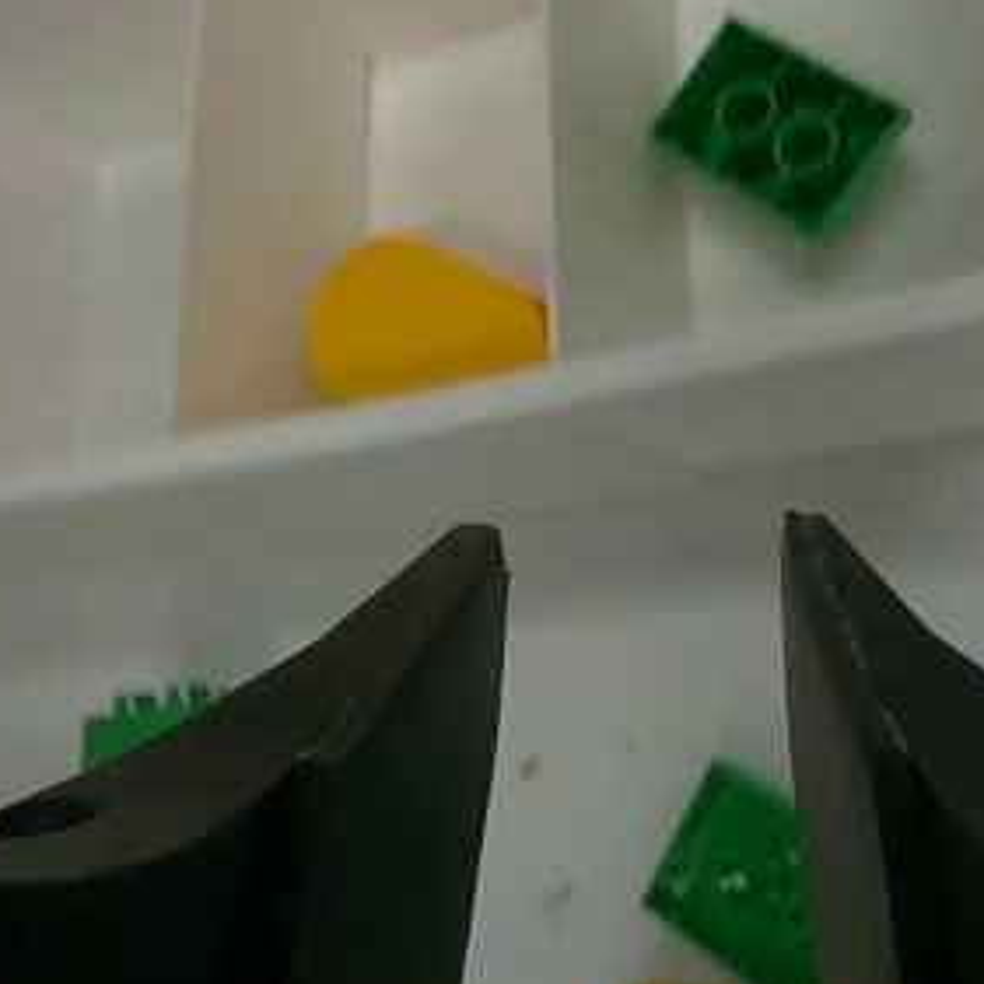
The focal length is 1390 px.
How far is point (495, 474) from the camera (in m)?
0.26
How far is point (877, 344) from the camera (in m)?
0.19
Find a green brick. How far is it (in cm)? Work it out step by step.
Pixel: (765, 117)
Edge pixels: (740, 193), (817, 64)
Apparent size = √((817 - 740)² + (193 - 64)²) = 150 px
True size ≈ 3.0 cm
Depth = focal length · true size / apparent size = 1390 · 3.0 / 150 = 27.8 cm
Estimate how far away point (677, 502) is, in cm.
29.5
